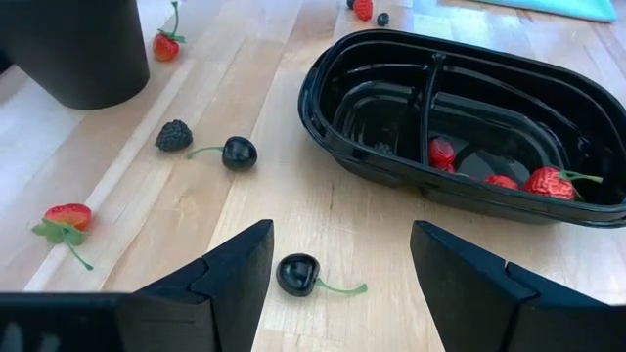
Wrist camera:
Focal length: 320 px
### How far in front of the tool tip does the dark cherry sit along the gripper's pointing direction, ignoring sideways offset (inches)? Just the number.
2.1

### In this picture, the dark cherry is left of the gripper or right?
left

### Looking at the wrist camera feed, what's the up/down separation between the black tray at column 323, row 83 and the gripper's pointing line (inches)? Just the number. Use signs: + is down.
-1.6

### how far forward along the gripper's axis is the black tray relative to the finger tips
Give it in inches. Just the number.
6.1

### Find how much the dark cherry is above or below the end effector axis, per the wrist camera. Give it in inches. Just the number. Positive means down.
2.2

